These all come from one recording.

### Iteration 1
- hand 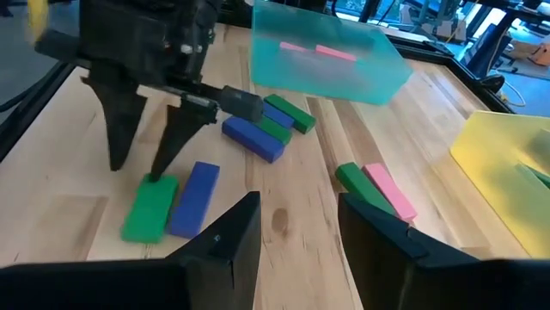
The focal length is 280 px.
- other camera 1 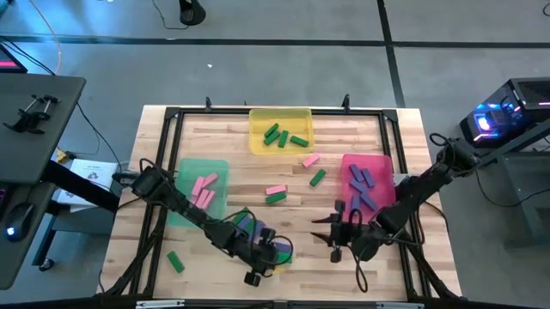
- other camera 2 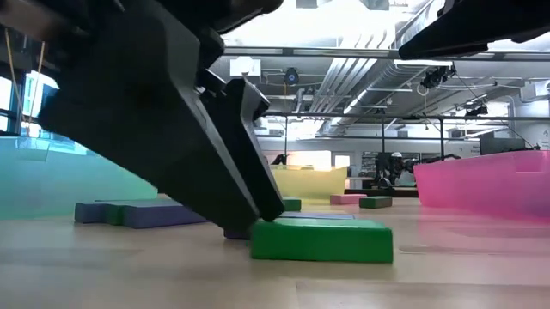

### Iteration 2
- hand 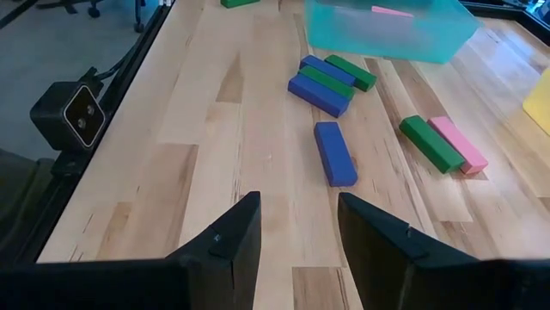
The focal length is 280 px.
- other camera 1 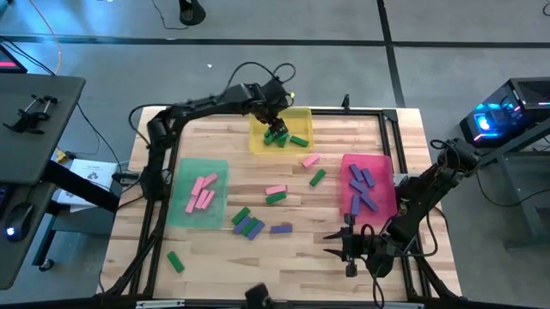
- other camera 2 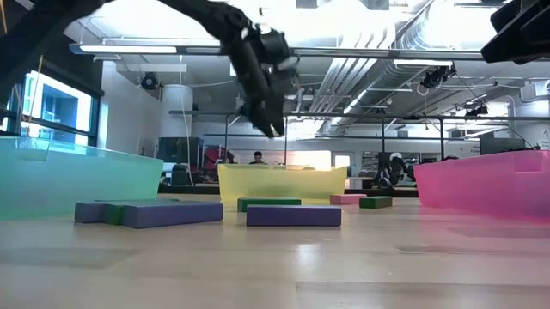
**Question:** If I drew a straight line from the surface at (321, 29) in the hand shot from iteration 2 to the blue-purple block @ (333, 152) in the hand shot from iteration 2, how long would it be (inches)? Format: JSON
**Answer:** {"value_in": 9.1}

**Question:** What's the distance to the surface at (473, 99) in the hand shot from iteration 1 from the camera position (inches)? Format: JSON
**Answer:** {"value_in": 23.0}

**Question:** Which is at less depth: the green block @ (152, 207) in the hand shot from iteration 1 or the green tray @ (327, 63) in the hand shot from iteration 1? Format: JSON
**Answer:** {"value": "green block"}

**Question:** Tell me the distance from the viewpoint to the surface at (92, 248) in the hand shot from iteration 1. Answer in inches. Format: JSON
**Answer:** {"value_in": 8.4}

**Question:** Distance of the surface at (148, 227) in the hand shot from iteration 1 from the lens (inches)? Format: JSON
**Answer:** {"value_in": 8.7}

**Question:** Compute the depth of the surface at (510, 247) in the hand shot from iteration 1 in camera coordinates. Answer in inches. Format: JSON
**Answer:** {"value_in": 12.4}

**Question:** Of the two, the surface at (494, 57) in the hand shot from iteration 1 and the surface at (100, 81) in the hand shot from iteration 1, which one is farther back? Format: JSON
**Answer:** {"value": "surface at (494, 57) in the hand shot from iteration 1"}

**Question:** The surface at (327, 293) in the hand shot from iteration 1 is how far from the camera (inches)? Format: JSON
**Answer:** {"value_in": 9.1}

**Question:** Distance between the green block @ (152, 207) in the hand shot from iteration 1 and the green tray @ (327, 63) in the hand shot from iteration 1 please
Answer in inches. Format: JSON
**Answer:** {"value_in": 11.9}

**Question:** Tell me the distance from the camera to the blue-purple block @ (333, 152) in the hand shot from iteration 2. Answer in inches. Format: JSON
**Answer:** {"value_in": 11.1}

